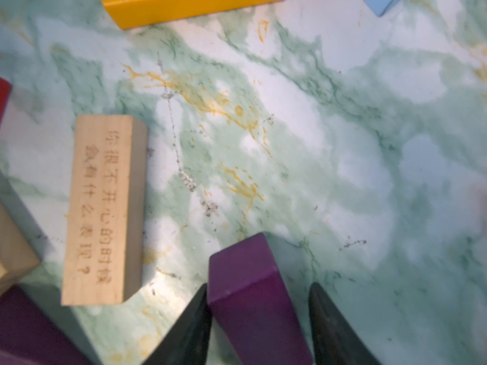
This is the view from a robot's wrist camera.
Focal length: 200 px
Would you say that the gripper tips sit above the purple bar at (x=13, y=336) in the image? Yes.
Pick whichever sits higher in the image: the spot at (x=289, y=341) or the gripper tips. The gripper tips are higher in the image.
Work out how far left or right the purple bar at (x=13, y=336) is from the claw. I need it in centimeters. About 9.6 cm left, I think.
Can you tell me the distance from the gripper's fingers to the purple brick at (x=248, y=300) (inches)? Looks like 0.8 in.
